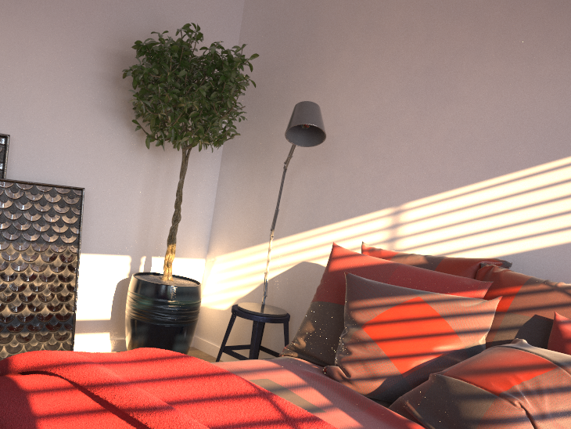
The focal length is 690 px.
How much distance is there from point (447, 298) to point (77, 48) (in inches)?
97.4

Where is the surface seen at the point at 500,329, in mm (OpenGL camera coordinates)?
(824, -440, -2686)

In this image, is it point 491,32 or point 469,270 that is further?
point 491,32

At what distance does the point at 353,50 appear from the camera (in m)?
3.93

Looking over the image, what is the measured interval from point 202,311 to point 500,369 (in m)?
2.86

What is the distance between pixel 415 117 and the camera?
359 centimetres

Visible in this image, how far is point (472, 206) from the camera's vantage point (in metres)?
3.32

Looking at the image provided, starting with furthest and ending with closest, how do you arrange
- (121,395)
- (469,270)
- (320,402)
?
(469,270) > (320,402) > (121,395)

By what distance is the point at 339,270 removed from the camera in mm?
3069

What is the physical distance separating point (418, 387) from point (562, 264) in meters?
1.06

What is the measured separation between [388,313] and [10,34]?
2.45 metres

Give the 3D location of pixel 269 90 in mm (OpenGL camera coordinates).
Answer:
(-103, 778, -4391)

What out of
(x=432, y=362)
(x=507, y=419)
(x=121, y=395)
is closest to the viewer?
(x=121, y=395)

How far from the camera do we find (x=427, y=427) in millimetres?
2132

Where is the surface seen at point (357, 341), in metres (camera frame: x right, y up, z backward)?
(0.27, -0.48, -2.61)

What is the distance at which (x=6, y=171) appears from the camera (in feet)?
11.7

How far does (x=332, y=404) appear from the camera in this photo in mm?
2234

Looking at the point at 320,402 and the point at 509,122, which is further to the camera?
the point at 509,122

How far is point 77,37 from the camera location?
3.86m

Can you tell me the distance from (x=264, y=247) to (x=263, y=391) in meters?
2.43

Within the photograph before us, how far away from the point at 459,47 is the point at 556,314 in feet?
4.84

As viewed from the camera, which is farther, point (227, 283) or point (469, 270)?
point (227, 283)

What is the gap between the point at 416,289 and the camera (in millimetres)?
2885
